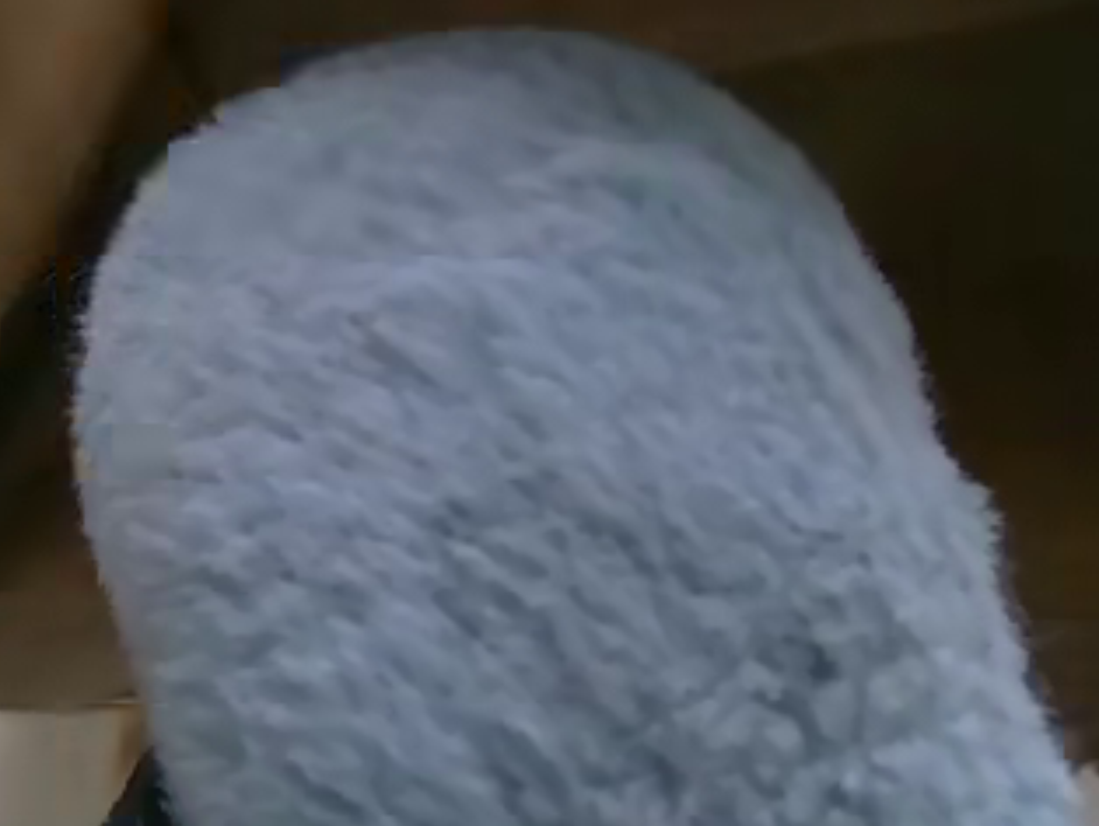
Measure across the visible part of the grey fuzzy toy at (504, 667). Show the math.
True size ≈ 3.8 cm
Edges: (165, 768), (991, 523)
Size in the image = √((991 - 165)² + (768 - 523)²) = 862 px
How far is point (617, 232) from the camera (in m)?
0.060
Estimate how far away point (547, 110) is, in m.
0.066
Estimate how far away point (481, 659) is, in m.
0.056
